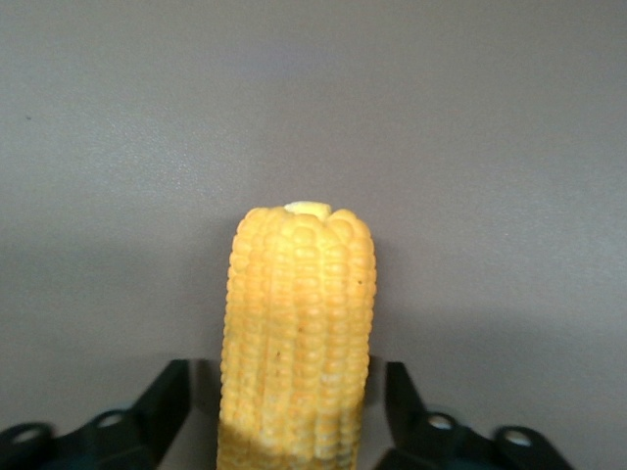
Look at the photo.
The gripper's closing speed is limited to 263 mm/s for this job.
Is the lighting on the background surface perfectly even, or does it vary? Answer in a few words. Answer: It varies, with soft shadows.
How much farther away does the spot at (522, 54) sit than the corn at (299, 324)? No need to be exact. Don't use digits. Answer: Five centimetres.
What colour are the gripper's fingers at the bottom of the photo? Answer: The gripper's fingers are black.
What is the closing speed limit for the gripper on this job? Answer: The gripper's closing speed limit is 263 mm/s.
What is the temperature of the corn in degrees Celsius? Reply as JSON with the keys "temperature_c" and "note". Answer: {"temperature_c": null, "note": "The temperature can't be told from the photo."}
